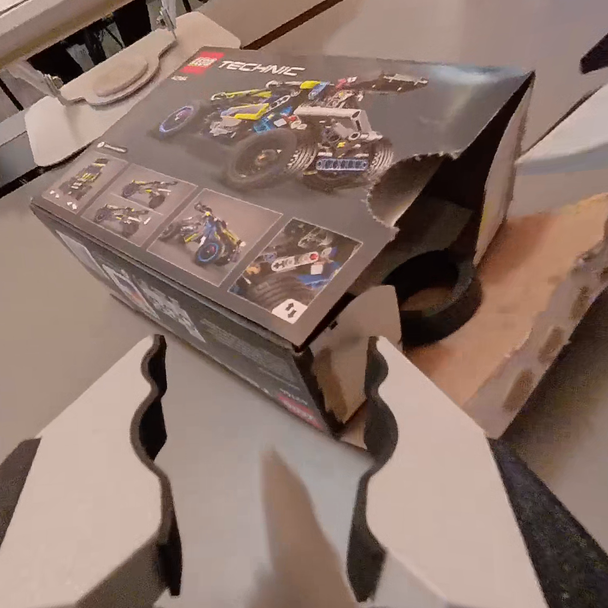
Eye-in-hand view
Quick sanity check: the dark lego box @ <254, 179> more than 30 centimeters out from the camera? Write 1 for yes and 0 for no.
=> 0
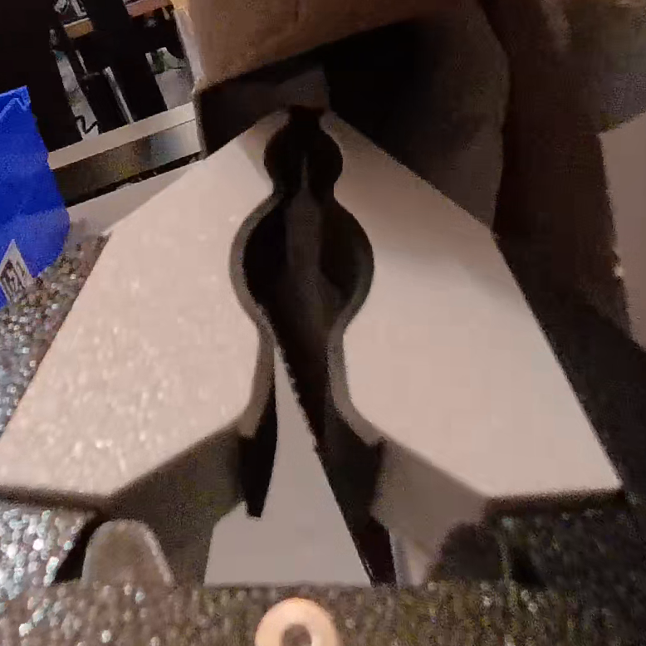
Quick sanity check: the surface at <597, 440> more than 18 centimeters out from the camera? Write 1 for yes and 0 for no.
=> 0
